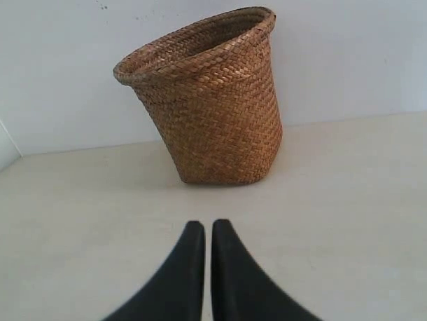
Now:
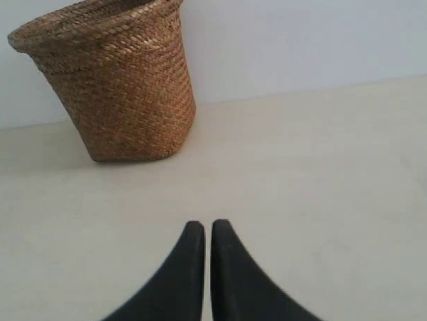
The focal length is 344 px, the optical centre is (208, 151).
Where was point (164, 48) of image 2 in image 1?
[254, 75]
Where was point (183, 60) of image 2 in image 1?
[272, 85]
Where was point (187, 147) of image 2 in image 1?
[275, 172]
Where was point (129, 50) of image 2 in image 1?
[222, 81]
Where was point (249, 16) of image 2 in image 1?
[343, 36]
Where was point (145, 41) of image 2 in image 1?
[237, 70]
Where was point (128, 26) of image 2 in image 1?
[221, 58]
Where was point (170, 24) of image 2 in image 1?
[260, 51]
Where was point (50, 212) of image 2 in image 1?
[144, 232]
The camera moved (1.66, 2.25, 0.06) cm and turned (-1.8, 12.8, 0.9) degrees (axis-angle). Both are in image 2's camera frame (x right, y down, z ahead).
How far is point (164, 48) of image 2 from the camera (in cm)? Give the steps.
In image 1: (254, 75)
Lens distortion: small
With the camera's turn undone = (254, 75) rotated by (1.8, -12.8, -0.9) degrees = (176, 64)
Disparity in y = 64 - 48 = 16 px
Pixels from centre = 64 - 151 = -87 px
Depth = (focal length * move down - pixels from centre * move ahead) / disparity = (344 * 2.25 - (-87) * 0.06) / 16 = (774 - (-5.22)) / 16 = 779.22 / 16 = 48.7 cm
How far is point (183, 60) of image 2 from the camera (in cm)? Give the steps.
In image 1: (272, 85)
Lens distortion: small
With the camera's turn undone = (272, 85) rotated by (1.8, -12.8, -0.9) degrees = (193, 74)
Disparity in y = 74 - 60 = 14 px
Pixels from centre = 74 - 151 = -77 px
Depth = (focal length * move down - pixels from centre * move ahead) / disparity = (344 * 2.25 - (-77) * 0.06) / 14 = (774 - (-4.62)) / 14 = 778.62 / 14 = 55.6 cm
